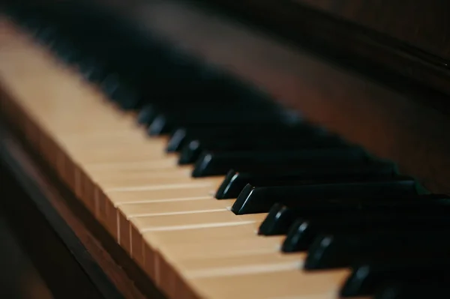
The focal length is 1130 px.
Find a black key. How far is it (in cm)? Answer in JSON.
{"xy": [339, 205], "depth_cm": 48.4}
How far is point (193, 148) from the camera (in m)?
0.59
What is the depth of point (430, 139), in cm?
53.1
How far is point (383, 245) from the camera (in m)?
0.44
